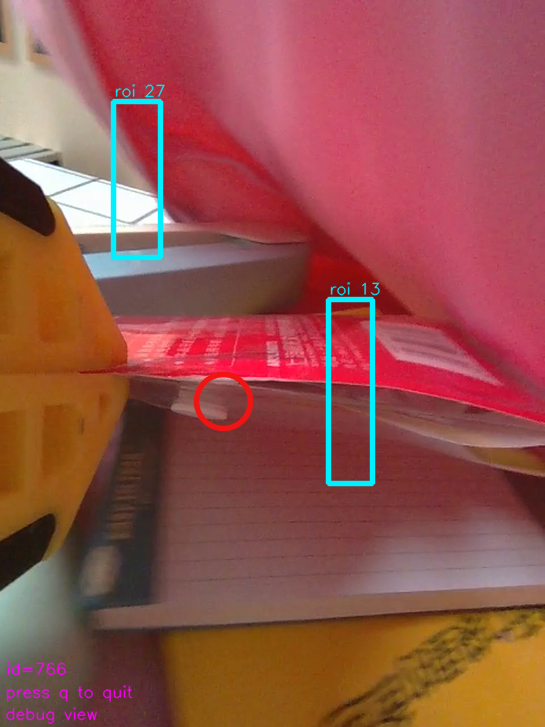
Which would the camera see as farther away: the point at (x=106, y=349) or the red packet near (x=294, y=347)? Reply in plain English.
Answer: The red packet near (x=294, y=347), it's more distant.
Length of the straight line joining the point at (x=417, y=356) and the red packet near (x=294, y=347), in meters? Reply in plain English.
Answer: That's roughly 0.03 m.
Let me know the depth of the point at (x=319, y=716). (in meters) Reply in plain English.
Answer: Estimated at 0.09 m.
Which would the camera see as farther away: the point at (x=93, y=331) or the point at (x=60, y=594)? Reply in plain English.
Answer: Farther: the point at (x=60, y=594)
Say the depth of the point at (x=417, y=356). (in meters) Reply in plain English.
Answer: Approximately 0.11 m.
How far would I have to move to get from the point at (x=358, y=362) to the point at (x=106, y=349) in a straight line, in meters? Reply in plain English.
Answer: I get 0.05 m.
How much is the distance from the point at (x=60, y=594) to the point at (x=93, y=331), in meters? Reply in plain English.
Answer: It's about 0.07 m.
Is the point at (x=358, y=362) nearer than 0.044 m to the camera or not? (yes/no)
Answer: no
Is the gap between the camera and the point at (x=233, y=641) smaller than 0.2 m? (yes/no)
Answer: yes
